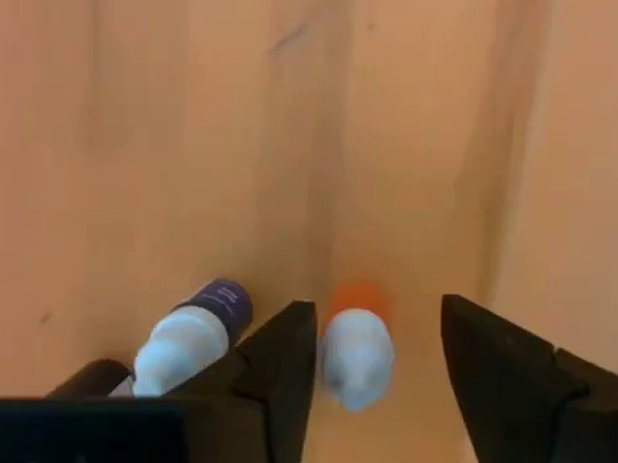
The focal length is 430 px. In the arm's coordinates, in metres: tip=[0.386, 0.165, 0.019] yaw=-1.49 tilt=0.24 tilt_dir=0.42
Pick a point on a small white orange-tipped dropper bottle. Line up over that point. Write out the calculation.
Small white orange-tipped dropper bottle: at (357, 348)
Going straight down, the gripper lands at: (381, 310)
Gap right in the image ≈ -0.005 m
Gap up in the image ≈ -0.004 m
Image right, in the arm's axes = (cos(yaw), sin(yaw)) = (cos(-1.49), sin(-1.49)) = (0.081, -0.997)
Image up, in the arm's axes = (-sin(yaw), cos(yaw)) = (0.997, 0.081)
Move = gap right · image right + gap up · image up = -0.005 · (0.081, -0.997) + (-0.004) · (0.997, 0.081) = (-0.004, 0.005) m
Goal = tip + move = (0.386, 0.165) + (-0.004, 0.005) = (0.382, 0.170) m
Distance to move = √((-0.004)² + 0.005²) = 0.006 m
Lined up already (within 0.02 m)? 0.006 < 0.02, so yes
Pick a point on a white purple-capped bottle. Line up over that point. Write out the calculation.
White purple-capped bottle: at (192, 333)
Going straight down, the gripper lands at: (381, 310)
Gap right in the image ≈ -0.042 m
Gap up in the image ≈ -0.001 m
Image right, in the arm's axes = (cos(yaw), sin(yaw)) = (cos(-1.49), sin(-1.49)) = (0.081, -0.997)
Image up, in the arm's axes = (-sin(yaw), cos(yaw)) = (0.997, 0.081)
Move = gap right · image right + gap up · image up = -0.042 · (0.081, -0.997) + (-0.001) · (0.997, 0.081) = (-0.004, 0.042) m
Goal = tip + move = (0.386, 0.165) + (-0.004, 0.042) = (0.382, 0.207) m
Distance to move = √((-0.004)² + 0.042²) = 0.042 m
Lined up already (within 0.02 m)? 0.042 ≥ 0.02, so no
